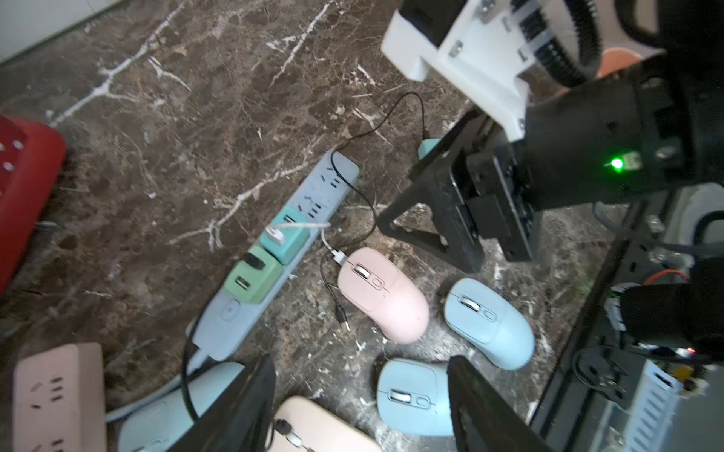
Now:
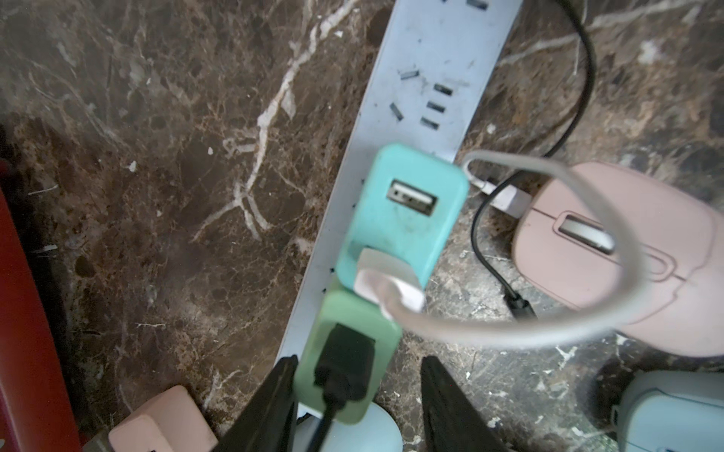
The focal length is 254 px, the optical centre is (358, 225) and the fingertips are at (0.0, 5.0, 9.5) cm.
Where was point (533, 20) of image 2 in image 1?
[358, 198]
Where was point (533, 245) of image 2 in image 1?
[344, 276]
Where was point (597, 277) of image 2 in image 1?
[363, 289]
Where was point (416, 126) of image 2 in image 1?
[305, 214]
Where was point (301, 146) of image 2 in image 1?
[255, 213]
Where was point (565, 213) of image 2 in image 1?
[356, 262]
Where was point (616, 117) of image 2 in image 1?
[384, 238]
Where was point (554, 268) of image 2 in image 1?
[350, 285]
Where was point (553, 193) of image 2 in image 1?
[354, 255]
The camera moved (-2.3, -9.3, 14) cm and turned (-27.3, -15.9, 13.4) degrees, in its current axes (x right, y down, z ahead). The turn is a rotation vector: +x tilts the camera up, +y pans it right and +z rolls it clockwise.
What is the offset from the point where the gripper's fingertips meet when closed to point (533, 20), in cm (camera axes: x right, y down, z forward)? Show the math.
Match in image 1: (358, 198)
Lens distortion: small
Without the rotation = (358, 198) rotated by (27.3, 15.9, -13.4) degrees = (414, 45)
Shift in x = 414 - 533 = -119 px
Pixels from centre = 414 - 358 = 56 px
Depth = (focal length · move right - pixels from centre · move ahead) / shift = (254 · (-2.3) - 56 · 14) / (-119) = (-584.2 - 784) / (-119) = -1368.2 / (-119) = 11.5 cm
Right of the camera ≈ 7.9 cm
Down from the camera ≈ -8.8 cm
From the fingertips = (right, down, depth) - fingertips = (7.9, -8.8, 11.5) - (0.0, 5.0, 9.5) = (7.9, -13.8, 2.0) cm
Is that point where the fingertips would close? no
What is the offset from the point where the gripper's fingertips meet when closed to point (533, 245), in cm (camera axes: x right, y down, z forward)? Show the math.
Match in image 1: (344, 276)
Lens distortion: small
Without the rotation = (344, 276) rotated by (27.3, 15.9, -13.4) degrees = (415, 146)
Shift in x = 415 - 533 = -118 px
Pixels from centre = 415 - 358 = 57 px
Depth = (focal length · move right - pixels from centre · move ahead) / shift = (254 · (-2.3) - 57 · 14) / (-118) = (-584.2 - 798) / (-118) = -1382.2 / (-118) = 11.7 cm
Right of the camera = (x - centre x) · depth / focal length = (533 - 358) · 11.7 / 254 = 8.1 cm
Down from the camera = (y - centre y) · depth / focal length = (245 - 225) · 11.7 / 254 = 0.9 cm
From the fingertips = (right, down, depth) - fingertips = (8.1, 0.9, 11.7) - (0.0, 5.0, 9.5) = (8.1, -4.1, 2.2) cm
Is that point where the fingertips would close? no
